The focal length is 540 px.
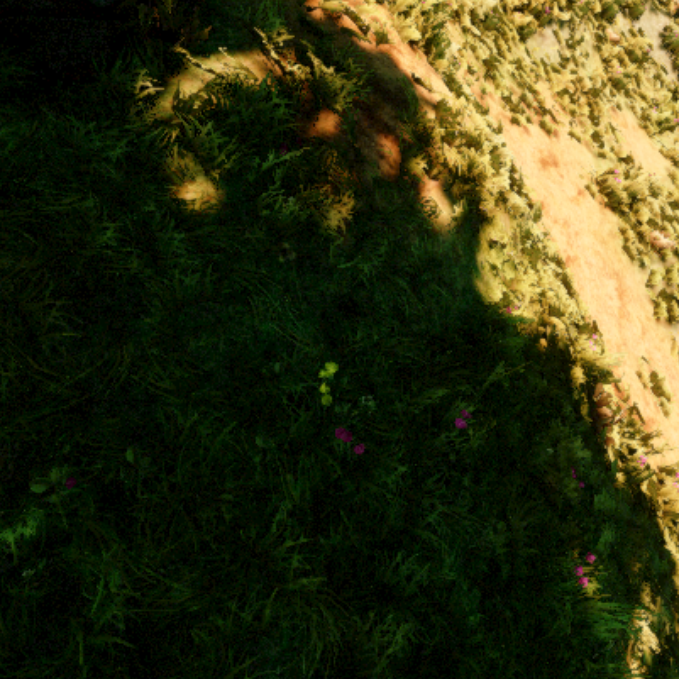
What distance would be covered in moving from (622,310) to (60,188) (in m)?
6.91

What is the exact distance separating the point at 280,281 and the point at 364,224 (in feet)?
1.88

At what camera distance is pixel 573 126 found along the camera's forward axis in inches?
322

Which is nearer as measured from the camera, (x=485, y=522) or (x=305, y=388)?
(x=305, y=388)

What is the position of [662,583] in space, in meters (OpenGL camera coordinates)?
(2.98, -2.21, -5.07)

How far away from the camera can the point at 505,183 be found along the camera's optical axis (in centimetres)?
387

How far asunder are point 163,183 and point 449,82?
2892 millimetres

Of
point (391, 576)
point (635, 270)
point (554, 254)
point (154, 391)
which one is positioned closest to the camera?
point (154, 391)

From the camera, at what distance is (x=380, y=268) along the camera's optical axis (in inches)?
108

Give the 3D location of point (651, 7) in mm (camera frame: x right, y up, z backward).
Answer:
(6805, 7237, -10646)

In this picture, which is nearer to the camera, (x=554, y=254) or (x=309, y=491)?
(x=309, y=491)

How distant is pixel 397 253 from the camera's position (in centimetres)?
296

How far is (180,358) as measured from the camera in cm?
226

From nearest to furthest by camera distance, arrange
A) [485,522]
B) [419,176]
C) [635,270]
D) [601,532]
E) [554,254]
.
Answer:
[485,522] < [419,176] < [601,532] < [554,254] < [635,270]

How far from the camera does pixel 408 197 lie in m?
3.10

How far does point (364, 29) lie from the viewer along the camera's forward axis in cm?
359

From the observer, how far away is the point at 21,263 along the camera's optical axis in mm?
2078

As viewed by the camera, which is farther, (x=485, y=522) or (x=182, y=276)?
(x=485, y=522)

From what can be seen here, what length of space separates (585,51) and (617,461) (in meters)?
7.82

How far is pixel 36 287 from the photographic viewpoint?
2.13 meters

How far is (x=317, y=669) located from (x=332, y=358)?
1206 mm

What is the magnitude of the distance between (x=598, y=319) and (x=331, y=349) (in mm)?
5045

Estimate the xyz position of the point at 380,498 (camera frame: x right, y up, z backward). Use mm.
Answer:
(184, -669, -2417)
